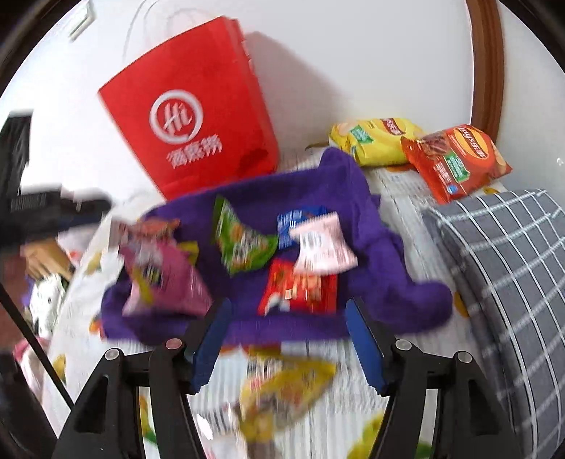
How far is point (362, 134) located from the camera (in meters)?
0.30

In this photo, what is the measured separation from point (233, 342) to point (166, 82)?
32.1cm

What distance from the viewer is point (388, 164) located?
307mm

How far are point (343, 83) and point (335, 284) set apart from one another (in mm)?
357

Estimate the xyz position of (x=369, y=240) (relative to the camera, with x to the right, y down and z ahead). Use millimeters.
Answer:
(77, 9, 187)

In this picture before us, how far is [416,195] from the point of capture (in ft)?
0.83

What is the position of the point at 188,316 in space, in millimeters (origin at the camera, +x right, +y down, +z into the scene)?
(-85, 77, 177)

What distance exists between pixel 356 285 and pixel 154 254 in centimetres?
18.2

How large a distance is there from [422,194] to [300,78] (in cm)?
28.1

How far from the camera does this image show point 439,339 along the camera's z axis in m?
0.13

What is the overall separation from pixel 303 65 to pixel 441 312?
1.334 feet

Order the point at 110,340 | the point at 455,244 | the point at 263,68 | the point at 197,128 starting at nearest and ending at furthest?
the point at 455,244 < the point at 110,340 < the point at 197,128 < the point at 263,68

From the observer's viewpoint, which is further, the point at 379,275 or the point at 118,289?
the point at 118,289

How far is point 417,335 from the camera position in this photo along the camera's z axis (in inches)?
5.62

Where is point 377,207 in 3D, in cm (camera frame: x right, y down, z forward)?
(9.5, -2.4, 21.1)

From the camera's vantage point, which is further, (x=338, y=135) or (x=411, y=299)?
(x=338, y=135)

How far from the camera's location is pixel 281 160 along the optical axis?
403mm

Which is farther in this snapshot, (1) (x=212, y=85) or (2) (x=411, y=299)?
(1) (x=212, y=85)

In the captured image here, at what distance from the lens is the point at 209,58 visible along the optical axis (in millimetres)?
209

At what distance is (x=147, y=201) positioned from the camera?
0.45 m

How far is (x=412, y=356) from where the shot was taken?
0.06 meters

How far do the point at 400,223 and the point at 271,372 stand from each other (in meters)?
0.20

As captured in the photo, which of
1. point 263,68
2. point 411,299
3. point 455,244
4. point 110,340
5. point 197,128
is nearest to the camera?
point 411,299
